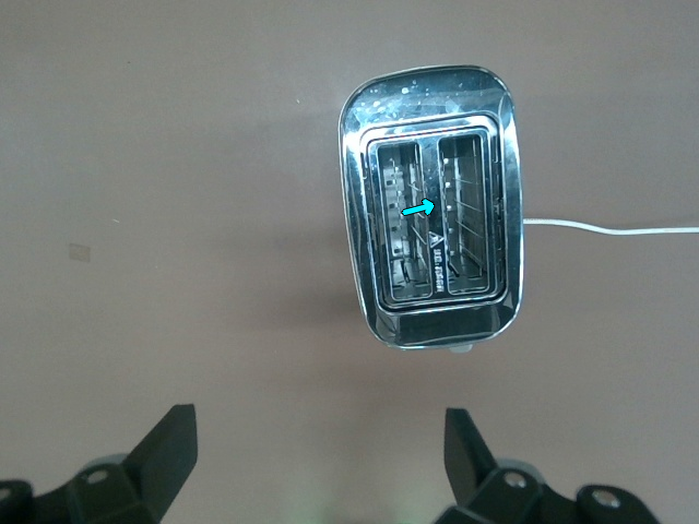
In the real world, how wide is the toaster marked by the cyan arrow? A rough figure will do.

~15 cm

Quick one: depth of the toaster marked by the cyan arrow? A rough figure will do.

~37 cm

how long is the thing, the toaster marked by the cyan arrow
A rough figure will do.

~25 cm

